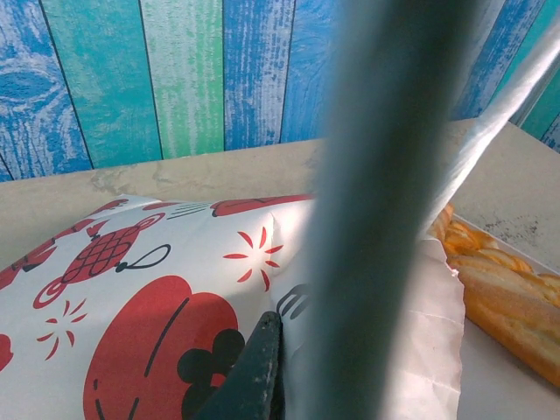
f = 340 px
Please tell me the depth of the point at (x=64, y=312) as seen from the camera.
Answer: 5.6 inches
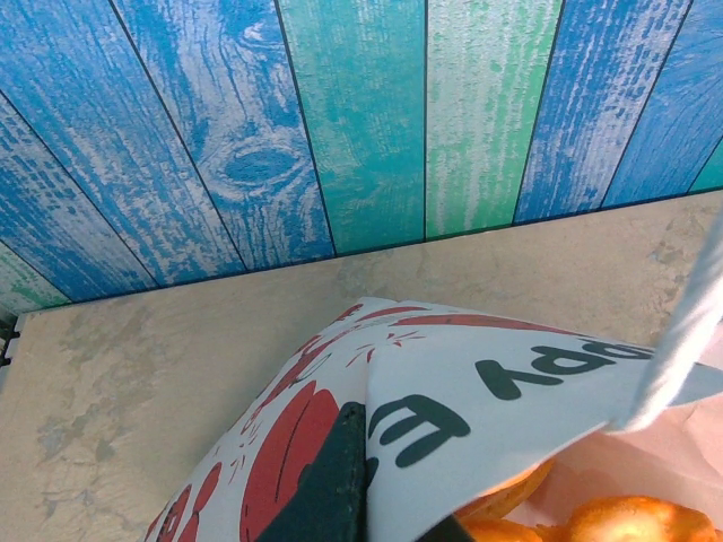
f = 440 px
Please tell me the depth of the point at (x=105, y=399) as seen from the camera.
Answer: 15.0 inches
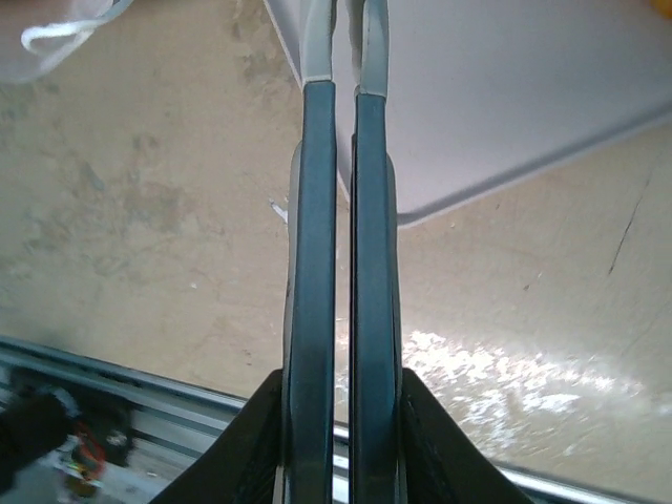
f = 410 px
Please tell me the depth of the point at (x=299, y=449) as seen from the camera.
Answer: 2.9 inches
